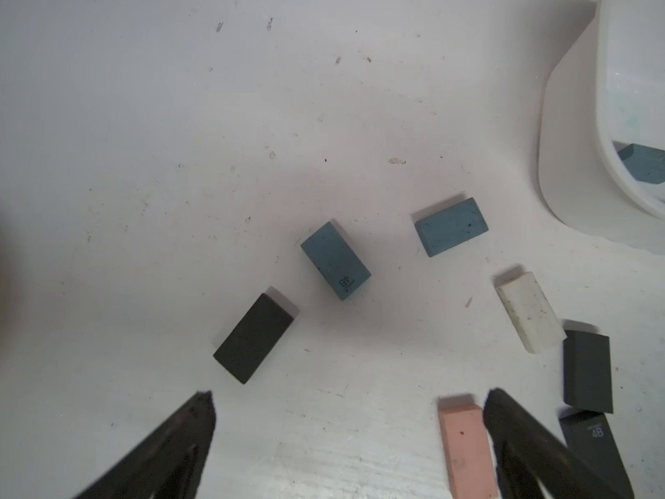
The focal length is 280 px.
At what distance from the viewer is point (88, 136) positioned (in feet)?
0.675

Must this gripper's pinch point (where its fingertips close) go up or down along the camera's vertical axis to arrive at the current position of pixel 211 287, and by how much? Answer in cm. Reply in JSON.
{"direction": "up", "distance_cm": 2.6}

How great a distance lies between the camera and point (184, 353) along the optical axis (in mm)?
179

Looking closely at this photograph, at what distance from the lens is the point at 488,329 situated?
0.598 ft

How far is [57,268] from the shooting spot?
18.8 centimetres

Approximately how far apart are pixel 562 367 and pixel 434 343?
0.283ft

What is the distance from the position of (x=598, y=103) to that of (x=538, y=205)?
72 millimetres

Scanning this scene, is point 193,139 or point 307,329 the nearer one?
point 307,329

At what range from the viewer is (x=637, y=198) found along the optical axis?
13.4 centimetres

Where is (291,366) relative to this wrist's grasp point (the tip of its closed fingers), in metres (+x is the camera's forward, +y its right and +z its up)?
(0.082, -0.030, -0.020)

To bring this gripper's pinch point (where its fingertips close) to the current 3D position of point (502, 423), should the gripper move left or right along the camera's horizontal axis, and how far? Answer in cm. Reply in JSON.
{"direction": "right", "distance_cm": 4.7}

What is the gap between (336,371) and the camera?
177 millimetres

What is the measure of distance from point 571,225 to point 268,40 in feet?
0.866

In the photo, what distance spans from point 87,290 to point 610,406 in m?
0.333

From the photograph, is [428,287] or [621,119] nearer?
[428,287]

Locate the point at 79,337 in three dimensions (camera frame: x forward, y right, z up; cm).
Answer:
(18.0, -15.4, -5.0)

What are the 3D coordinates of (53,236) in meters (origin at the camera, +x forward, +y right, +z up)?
(0.192, -0.182, 0.008)

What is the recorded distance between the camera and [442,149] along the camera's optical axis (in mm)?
208

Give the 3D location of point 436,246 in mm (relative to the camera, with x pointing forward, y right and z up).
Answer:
(184, 70, 2)

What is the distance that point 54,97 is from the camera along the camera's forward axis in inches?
8.31

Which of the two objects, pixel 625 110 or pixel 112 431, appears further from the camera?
pixel 625 110

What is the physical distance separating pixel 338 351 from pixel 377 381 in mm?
30

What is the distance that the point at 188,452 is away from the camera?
8.6 centimetres

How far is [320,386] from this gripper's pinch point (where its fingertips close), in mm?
86

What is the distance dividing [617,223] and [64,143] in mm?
367
